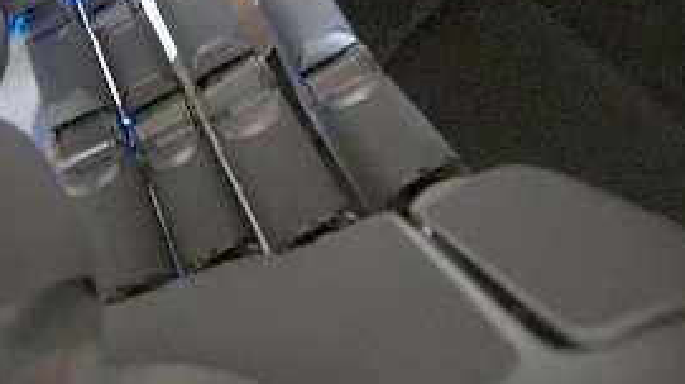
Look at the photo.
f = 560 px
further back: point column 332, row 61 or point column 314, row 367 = Point column 332, row 61
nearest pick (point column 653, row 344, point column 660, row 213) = Point column 653, row 344
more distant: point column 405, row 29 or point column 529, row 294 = Point column 405, row 29
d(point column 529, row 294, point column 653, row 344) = 0.010 metres
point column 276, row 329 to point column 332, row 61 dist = 0.053 metres
